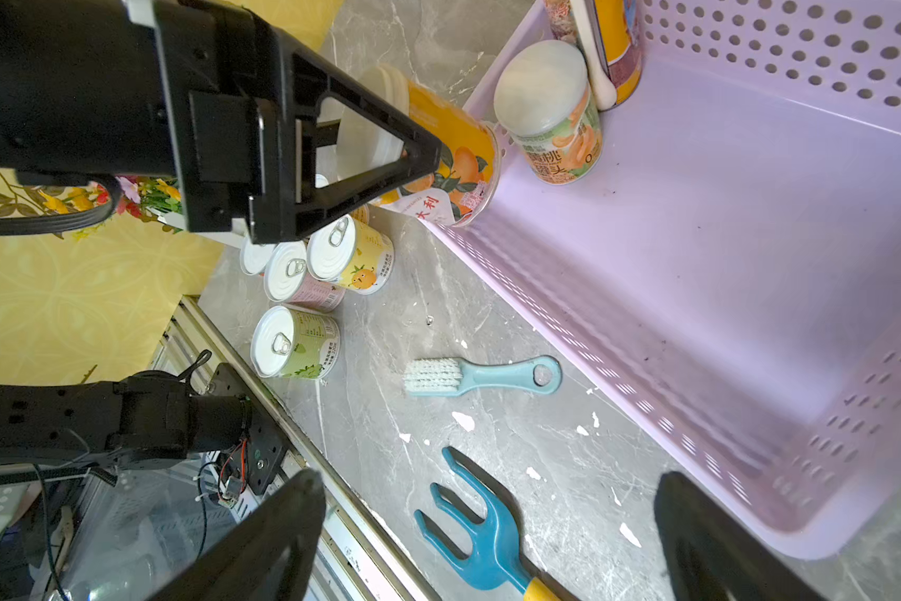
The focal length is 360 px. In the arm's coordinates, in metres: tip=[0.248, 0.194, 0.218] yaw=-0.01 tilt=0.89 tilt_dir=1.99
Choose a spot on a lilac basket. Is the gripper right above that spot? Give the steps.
Lilac basket: pixel (747, 275)
Going straight down, the gripper lands at: (607, 442)
Error right in the picture ≈ 0.109 m
Error up in the picture ≈ 0.110 m
Picture right, in the arm's axes = (cos(yaw), sin(yaw)) = (cos(-0.01), sin(-0.01)) = (1.000, -0.010)
Picture up, in the arm's axes = (-sin(yaw), cos(yaw)) = (0.010, 1.000)
Move = error right * picture right + error up * picture up = 0.109 * (1.000, -0.010) + 0.110 * (0.010, 1.000) = (0.110, 0.109) m
Target = tip + move = (0.248, 0.194) + (0.110, 0.109) = (0.358, 0.303) m
Length of the move = sqrt(0.110^2 + 0.109^2) = 0.155 m
Lined up (within 0.02 m)? 0.155 >= 0.02, so no
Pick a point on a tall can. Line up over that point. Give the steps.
Tall can: pixel (446, 198)
Going straight down, the gripper lands at: (607, 442)
Error right in the picture ≈ -0.053 m
Error up in the picture ≈ 0.127 m
Picture right, in the arm's axes = (cos(yaw), sin(yaw)) = (cos(-0.01), sin(-0.01)) = (1.000, -0.010)
Picture up, in the arm's axes = (-sin(yaw), cos(yaw)) = (0.010, 1.000)
Move = error right * picture right + error up * picture up = -0.053 * (1.000, -0.010) + 0.127 * (0.010, 1.000) = (-0.052, 0.128) m
Target = tip + move = (0.248, 0.194) + (-0.052, 0.128) = (0.196, 0.322) m
Length of the move = sqrt((-0.052)^2 + 0.128^2) = 0.138 m
Lined up before the move (within 0.02 m)? 0.138 >= 0.02, so no
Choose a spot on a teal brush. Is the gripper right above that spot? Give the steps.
Teal brush: pixel (446, 376)
Going straight down, the gripper lands at: (607, 442)
Error right in the picture ≈ -0.142 m
Error up in the picture ≈ 0.050 m
Picture right, in the arm's axes = (cos(yaw), sin(yaw)) = (cos(-0.01), sin(-0.01)) = (1.000, -0.010)
Picture up, in the arm's axes = (-sin(yaw), cos(yaw)) = (0.010, 1.000)
Move = error right * picture right + error up * picture up = -0.142 * (1.000, -0.010) + 0.050 * (0.010, 1.000) = (-0.141, 0.051) m
Target = tip + move = (0.248, 0.194) + (-0.141, 0.051) = (0.107, 0.245) m
Length of the move = sqrt((-0.141)^2 + 0.051^2) = 0.150 m
Lined up (within 0.02 m)? 0.150 >= 0.02, so no
